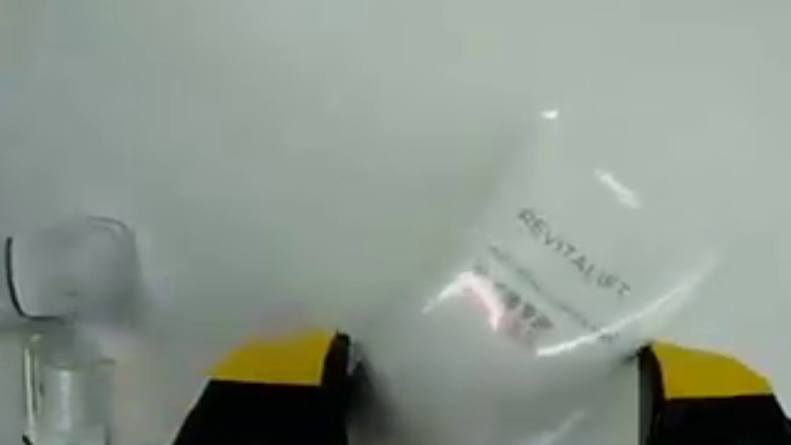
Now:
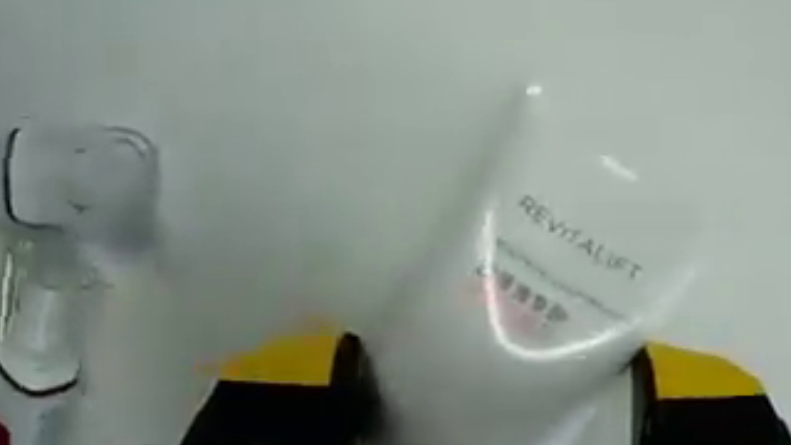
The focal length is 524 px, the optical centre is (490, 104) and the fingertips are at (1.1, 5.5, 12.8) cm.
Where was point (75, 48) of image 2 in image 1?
[56, 157]
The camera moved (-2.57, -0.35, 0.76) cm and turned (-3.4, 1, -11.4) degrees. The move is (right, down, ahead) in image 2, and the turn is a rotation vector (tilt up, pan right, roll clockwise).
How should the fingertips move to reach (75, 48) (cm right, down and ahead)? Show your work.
In image 1: (56, 157)
Lens distortion: too large to triangulate
Depth by eye ≈ 13.8 cm
Right of the camera ≈ -14.4 cm
Down from the camera ≈ -1.9 cm
Offset = (right, down, depth) - fingertips = (-14.4, -1.9, 13.8) - (1.1, 5.5, 12.8) = (-15.5, -7.4, 1.0) cm
Between the fingers? no
